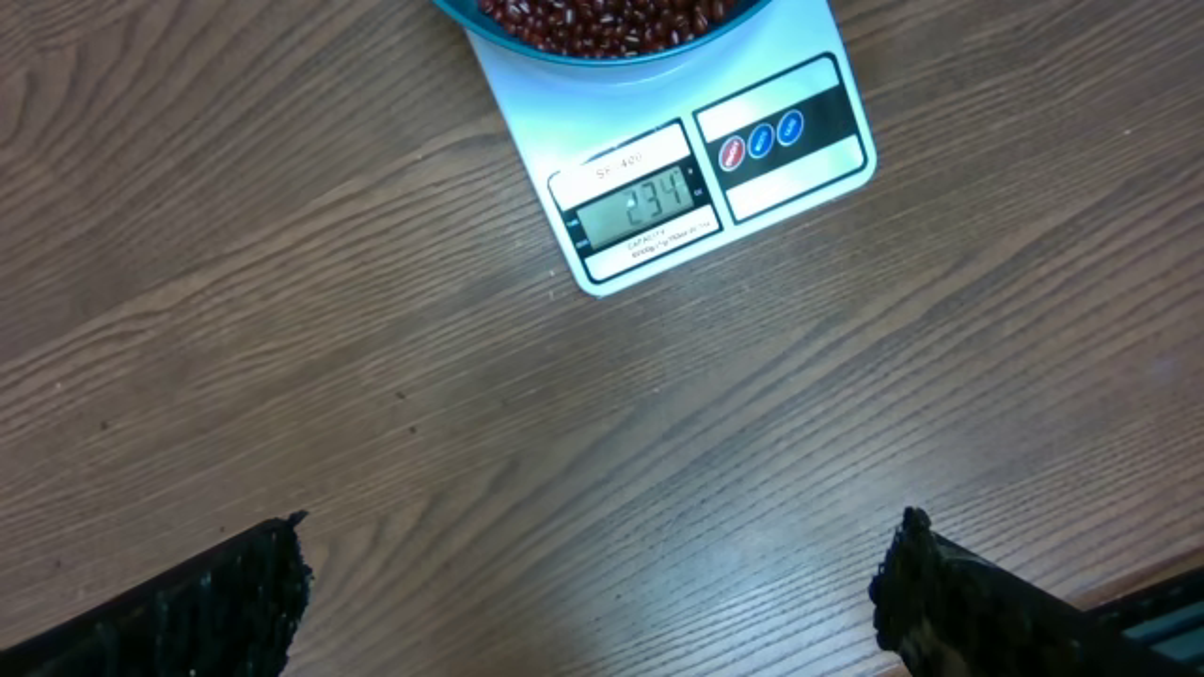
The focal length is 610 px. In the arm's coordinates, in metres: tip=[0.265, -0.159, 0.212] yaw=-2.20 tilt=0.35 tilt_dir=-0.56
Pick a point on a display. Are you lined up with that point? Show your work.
Display: pixel (649, 200)
Spot straight below the gripper: (613, 361)
Gap right in the image ≈ 0.016 m
Gap up in the image ≈ 0.080 m
Image right, in the arm's axes = (cos(yaw), sin(yaw)) = (cos(-2.20), sin(-2.20)) = (-0.589, -0.808)
Image up, in the arm's axes = (-sin(yaw), cos(yaw)) = (0.808, -0.589)
Move = gap right · image right + gap up · image up = 0.016 · (-0.589, -0.808) + 0.080 · (0.808, -0.589) = (0.055, -0.060) m
New position = tip + move = (0.265, -0.159) + (0.055, -0.060) = (0.320, -0.219) m
Length of the move = √(0.055² + (-0.060)²) = 0.081 m
Lined up (within 0.02 m)? 0.081 ≥ 0.02, so no
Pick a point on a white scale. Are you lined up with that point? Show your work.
White scale: pixel (687, 147)
Spot straight below the gripper: (613, 361)
Gap right in the image ≈ 0.033 m
Gap up in the image ≈ 0.103 m
Image right, in the arm's axes = (cos(yaw), sin(yaw)) = (cos(-2.20), sin(-2.20)) = (-0.589, -0.808)
Image up, in the arm's axes = (-sin(yaw), cos(yaw)) = (0.808, -0.589)
Move = gap right · image right + gap up · image up = 0.033 · (-0.589, -0.808) + 0.103 · (0.808, -0.589) = (0.064, -0.087) m
New position = tip + move = (0.265, -0.159) + (0.064, -0.087) = (0.329, -0.246) m
Length of the move = √(0.064² + (-0.087)²) = 0.108 m
Lined up (within 0.02 m)? 0.108 ≥ 0.02, so no
